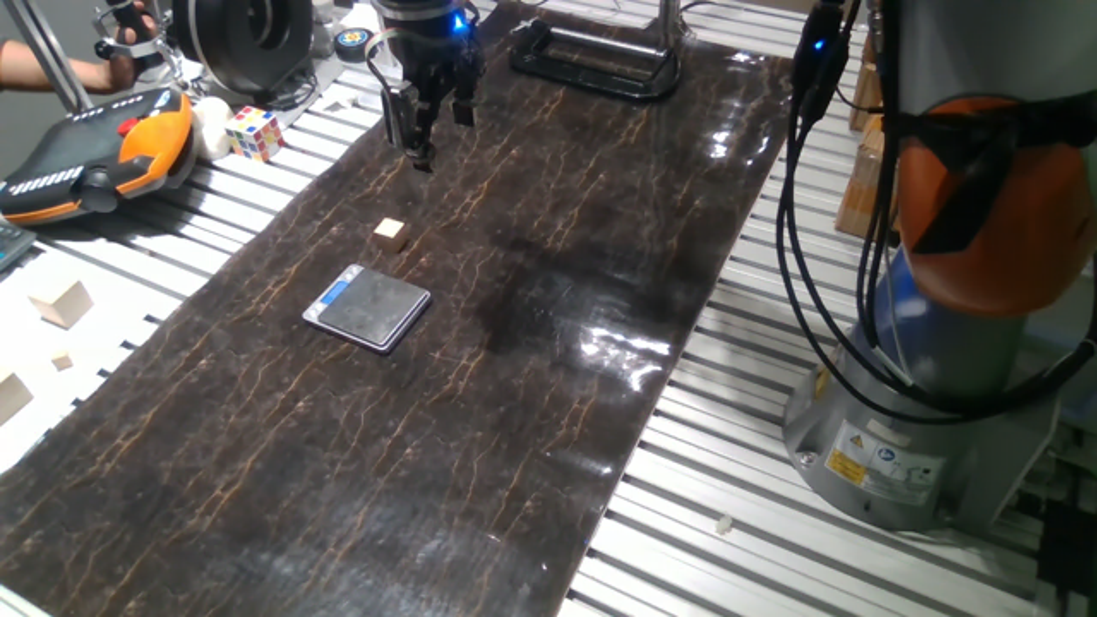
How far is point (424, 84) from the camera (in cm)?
75.3
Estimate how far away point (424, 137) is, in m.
0.780
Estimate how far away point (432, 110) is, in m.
0.770
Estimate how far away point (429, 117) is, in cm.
76.9
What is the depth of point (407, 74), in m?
0.746
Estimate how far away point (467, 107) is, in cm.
85.3
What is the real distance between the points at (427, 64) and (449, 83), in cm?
6.3
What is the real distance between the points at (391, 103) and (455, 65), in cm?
8.2
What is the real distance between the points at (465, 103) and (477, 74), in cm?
3.3
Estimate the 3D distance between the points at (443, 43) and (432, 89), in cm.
5.4
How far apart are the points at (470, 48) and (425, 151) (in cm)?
11.7
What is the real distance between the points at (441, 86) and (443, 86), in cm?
0.3
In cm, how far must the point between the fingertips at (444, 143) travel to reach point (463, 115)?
4.3
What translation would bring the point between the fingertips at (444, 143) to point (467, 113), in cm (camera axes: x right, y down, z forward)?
2.2, -3.5, 1.5
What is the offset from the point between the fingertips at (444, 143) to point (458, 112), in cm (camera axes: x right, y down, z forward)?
1.3, -3.8, 1.9
